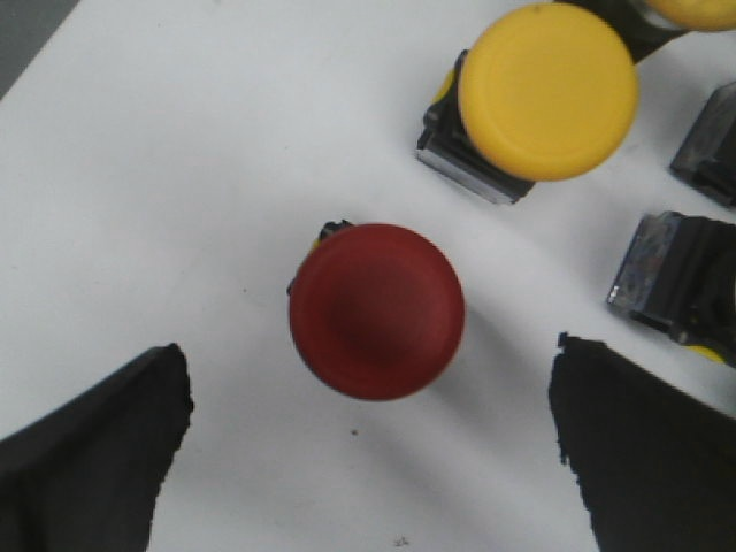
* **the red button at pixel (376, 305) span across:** 1.5 inches
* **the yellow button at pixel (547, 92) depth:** 4.7 inches
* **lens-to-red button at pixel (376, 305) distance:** 4.7 inches
